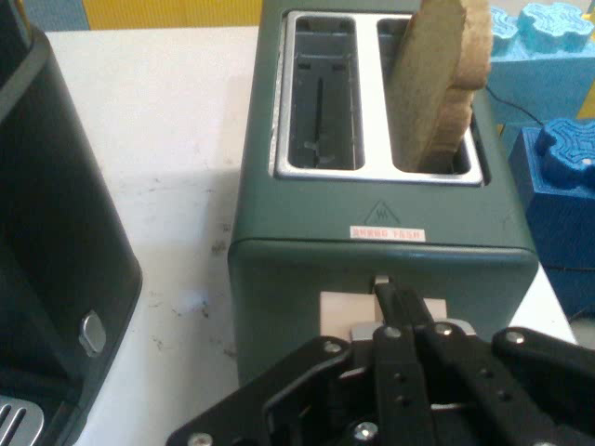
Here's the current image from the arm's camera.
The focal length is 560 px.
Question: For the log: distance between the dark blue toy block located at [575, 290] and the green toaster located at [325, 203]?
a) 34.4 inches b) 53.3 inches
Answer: a) 34.4 inches

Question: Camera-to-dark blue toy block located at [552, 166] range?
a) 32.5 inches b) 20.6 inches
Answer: a) 32.5 inches

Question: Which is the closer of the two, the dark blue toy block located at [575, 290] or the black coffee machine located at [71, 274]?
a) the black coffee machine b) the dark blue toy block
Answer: a) the black coffee machine

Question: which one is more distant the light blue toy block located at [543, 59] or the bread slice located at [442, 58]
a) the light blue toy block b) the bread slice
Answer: a) the light blue toy block

